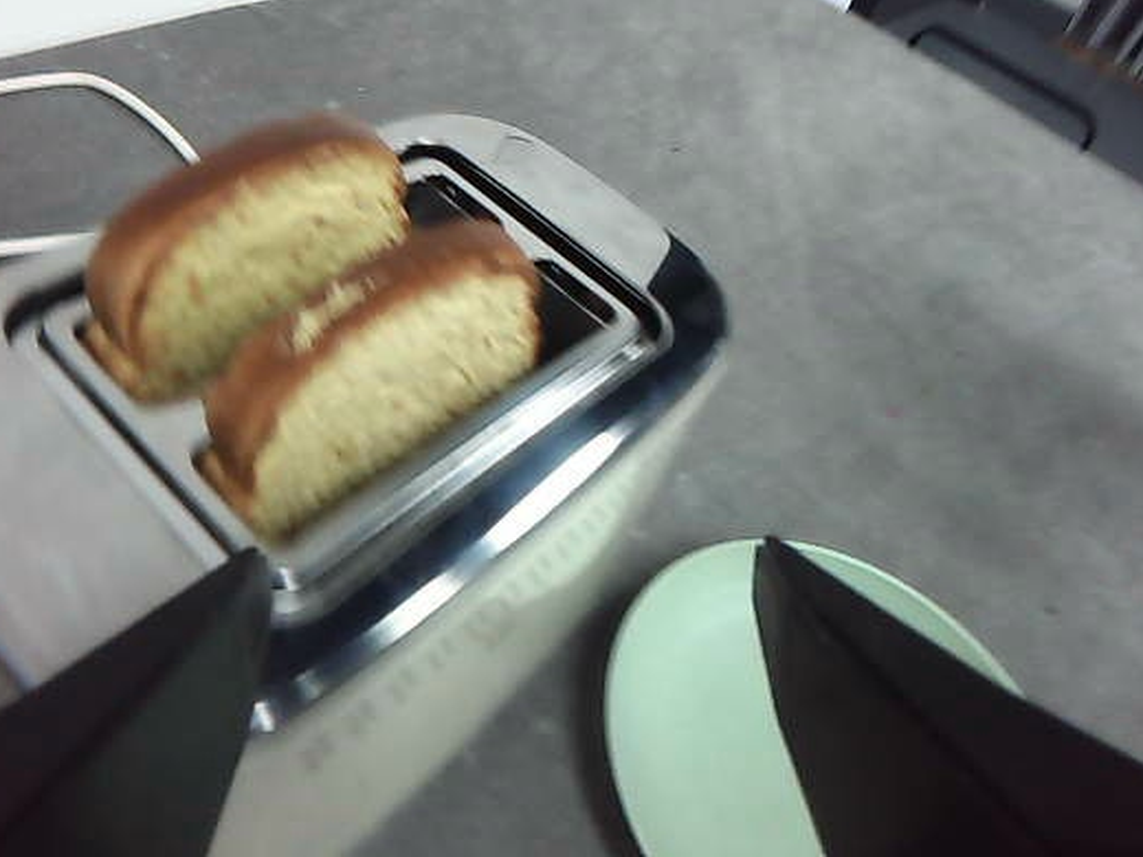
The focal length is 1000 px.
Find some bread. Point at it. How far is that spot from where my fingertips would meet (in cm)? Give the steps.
Where the fingertips would meet: at (523, 570), depth ≈ 12.3 cm
Bread: at (379, 376), depth ≈ 25.7 cm
Forward = object depth - fingertip depth = 25.7 - 12.3 = 13.4 cm
Right of the fingertips ≈ -3.6 cm
Down from the fingertips ≈ -1.8 cm
Total distance = √(forward² + right² + down²) = √(13.4² + (-3.6)² + (-1.8)²) = 14.0 cm
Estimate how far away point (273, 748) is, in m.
0.226
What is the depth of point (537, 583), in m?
0.307
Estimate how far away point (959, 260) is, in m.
0.744
